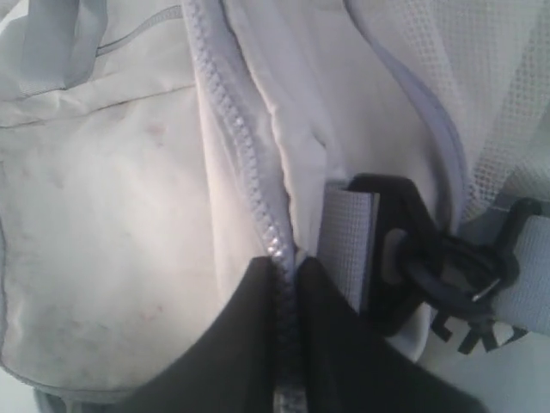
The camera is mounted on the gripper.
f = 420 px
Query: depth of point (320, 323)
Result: about 8.3 centimetres
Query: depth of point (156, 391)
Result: about 6.2 centimetres
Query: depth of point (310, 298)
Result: about 9.3 centimetres
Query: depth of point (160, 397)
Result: about 6.1 centimetres
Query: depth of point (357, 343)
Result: about 7.5 centimetres
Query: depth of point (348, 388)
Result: about 6.1 centimetres
